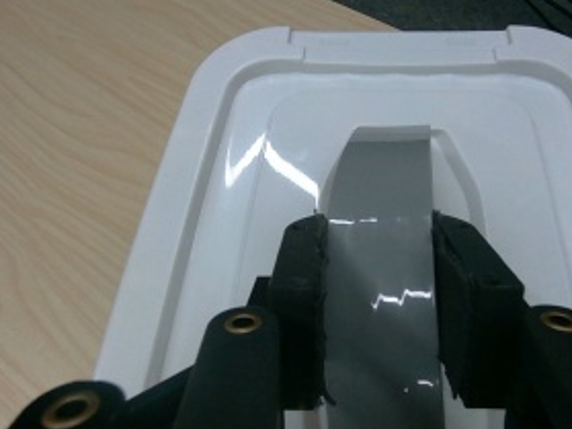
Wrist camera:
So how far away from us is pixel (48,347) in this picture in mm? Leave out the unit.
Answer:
280
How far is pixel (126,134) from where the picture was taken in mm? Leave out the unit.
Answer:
362
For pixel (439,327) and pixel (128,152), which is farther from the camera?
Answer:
pixel (128,152)
